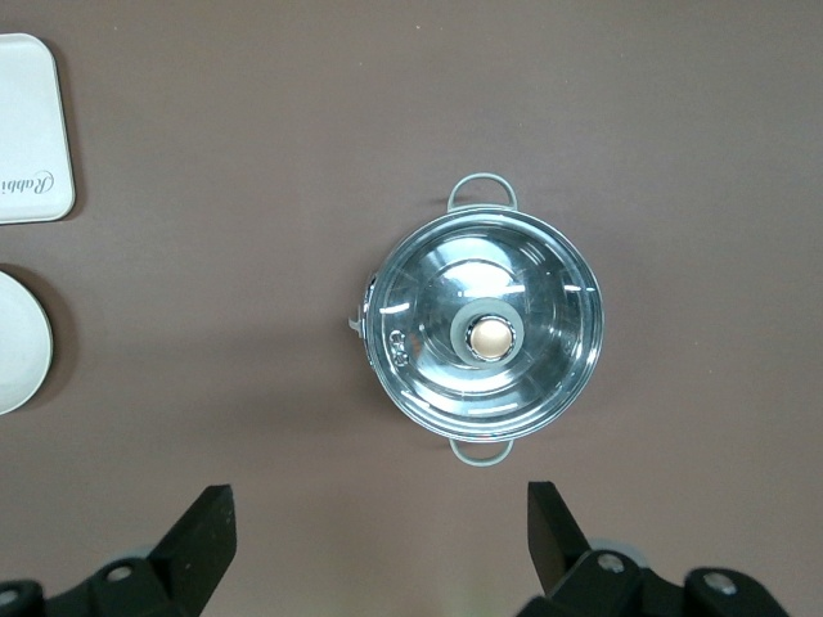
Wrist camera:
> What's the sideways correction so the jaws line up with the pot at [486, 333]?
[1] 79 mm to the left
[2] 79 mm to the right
[2] 79 mm to the right
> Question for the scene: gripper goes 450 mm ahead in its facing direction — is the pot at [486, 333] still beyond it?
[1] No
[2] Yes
[1] No
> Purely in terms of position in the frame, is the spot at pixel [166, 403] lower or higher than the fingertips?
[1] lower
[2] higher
[2] higher
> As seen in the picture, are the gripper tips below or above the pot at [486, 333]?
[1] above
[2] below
[2] below
